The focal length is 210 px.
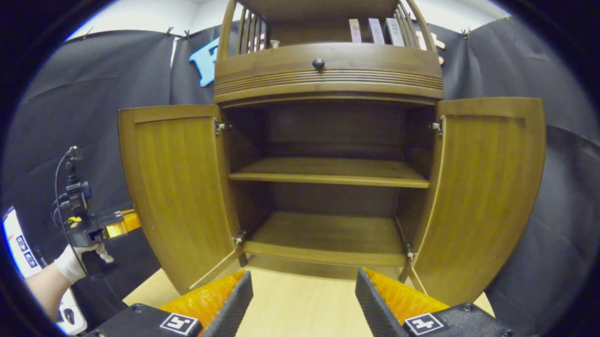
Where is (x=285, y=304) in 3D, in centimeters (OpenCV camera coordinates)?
(-4.3, 44.4, 46.6)

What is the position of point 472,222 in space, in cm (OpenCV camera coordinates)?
(30.5, 9.3, 24.9)

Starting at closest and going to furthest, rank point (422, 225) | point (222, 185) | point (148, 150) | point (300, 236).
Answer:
point (148, 150), point (422, 225), point (222, 185), point (300, 236)

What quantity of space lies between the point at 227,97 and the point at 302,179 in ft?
1.031

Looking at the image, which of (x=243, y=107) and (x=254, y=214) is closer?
(x=243, y=107)

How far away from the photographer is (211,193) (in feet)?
1.692

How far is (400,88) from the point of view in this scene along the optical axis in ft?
1.264

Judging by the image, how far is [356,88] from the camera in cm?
41.4

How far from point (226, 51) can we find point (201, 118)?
0.877ft

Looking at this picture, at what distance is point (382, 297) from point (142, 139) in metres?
0.461

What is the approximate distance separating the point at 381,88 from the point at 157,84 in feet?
3.619

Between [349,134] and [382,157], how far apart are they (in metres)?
0.172

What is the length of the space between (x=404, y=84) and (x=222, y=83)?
45.2 centimetres

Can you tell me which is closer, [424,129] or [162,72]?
[424,129]

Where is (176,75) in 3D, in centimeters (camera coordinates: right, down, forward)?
(-74.1, -67.6, 94.7)

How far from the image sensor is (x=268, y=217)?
2.868ft

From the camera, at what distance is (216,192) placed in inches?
21.05

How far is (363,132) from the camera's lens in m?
0.799

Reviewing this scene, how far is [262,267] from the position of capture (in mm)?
655

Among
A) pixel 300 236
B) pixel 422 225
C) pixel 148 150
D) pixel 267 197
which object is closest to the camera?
pixel 148 150

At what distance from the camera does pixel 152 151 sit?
0.342 m

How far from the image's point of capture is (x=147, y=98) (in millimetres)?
816

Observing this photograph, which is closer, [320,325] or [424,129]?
[320,325]
